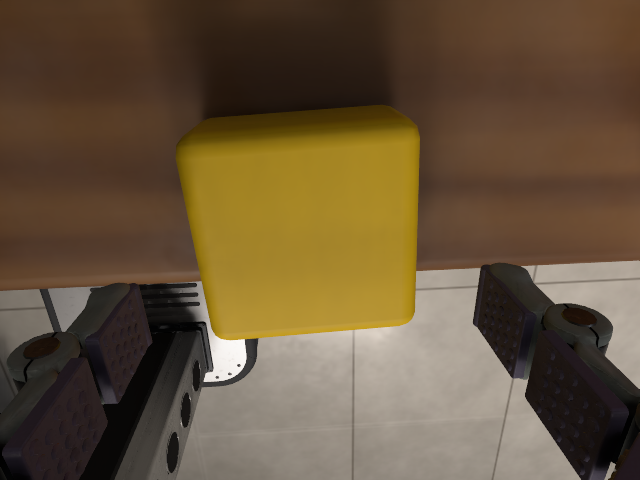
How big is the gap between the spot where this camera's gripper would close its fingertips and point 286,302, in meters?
0.038

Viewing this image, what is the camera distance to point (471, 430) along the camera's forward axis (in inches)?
55.44

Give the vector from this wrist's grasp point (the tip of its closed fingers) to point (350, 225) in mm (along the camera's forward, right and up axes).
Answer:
(23, 14, 26)

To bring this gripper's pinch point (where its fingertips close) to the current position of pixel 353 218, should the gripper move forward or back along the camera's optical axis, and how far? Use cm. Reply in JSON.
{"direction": "forward", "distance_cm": 2.2}

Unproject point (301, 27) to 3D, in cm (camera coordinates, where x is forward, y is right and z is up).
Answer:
(17.8, -0.8, 8.9)

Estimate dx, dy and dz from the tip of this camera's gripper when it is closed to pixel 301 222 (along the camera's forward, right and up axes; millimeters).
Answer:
(22, -5, 27)

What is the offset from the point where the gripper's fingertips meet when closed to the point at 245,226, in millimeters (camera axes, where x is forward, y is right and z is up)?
(22, -26, 25)

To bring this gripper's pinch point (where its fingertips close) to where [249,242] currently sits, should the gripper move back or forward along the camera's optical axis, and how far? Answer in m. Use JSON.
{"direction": "forward", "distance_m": 0.024}

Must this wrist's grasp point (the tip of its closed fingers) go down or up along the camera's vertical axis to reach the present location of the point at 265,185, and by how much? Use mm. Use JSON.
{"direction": "up", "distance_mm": 40}

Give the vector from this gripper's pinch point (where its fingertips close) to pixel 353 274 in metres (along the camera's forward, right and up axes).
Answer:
(0.032, 0.016, 0.006)

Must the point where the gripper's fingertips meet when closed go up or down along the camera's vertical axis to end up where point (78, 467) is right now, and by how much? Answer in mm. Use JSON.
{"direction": "down", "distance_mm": 30}

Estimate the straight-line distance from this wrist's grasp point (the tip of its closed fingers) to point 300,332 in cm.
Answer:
4.8

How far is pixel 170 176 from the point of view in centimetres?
20.2

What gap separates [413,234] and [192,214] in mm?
85

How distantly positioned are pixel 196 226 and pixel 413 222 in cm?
8.3

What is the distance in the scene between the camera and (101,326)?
11.1 centimetres

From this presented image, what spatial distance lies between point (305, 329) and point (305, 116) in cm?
8.8

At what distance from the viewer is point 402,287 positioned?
175 millimetres

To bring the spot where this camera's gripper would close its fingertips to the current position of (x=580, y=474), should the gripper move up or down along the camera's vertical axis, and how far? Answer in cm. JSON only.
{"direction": "down", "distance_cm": 3.0}

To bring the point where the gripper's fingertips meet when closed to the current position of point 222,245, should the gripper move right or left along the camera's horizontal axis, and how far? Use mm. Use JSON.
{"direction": "left", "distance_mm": 35}
